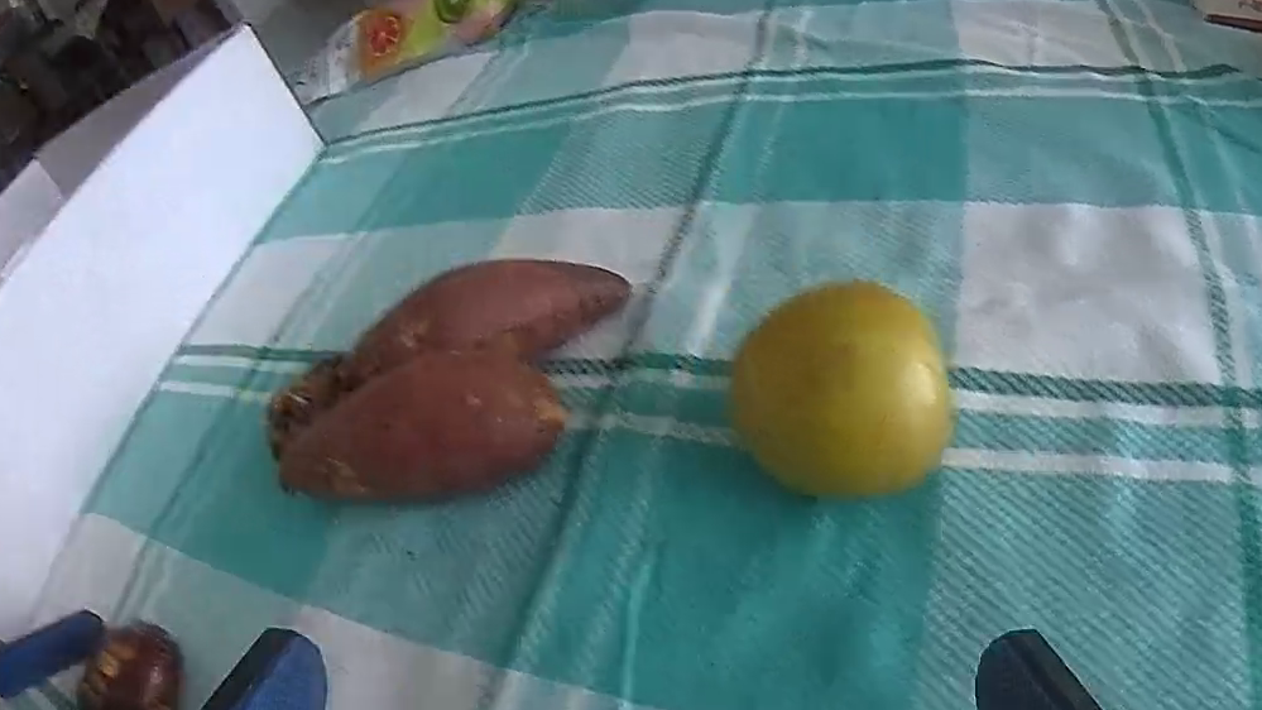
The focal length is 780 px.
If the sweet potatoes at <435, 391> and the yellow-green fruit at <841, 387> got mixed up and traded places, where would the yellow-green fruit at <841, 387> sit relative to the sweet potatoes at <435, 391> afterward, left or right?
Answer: left
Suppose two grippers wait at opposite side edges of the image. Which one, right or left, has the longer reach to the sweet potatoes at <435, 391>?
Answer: right
